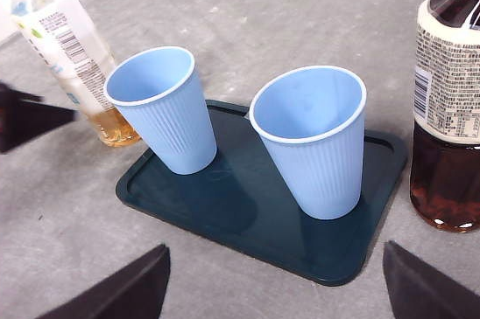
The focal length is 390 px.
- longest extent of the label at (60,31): 112mm
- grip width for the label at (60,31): 56mm
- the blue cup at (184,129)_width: 71mm
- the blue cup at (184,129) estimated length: 120mm
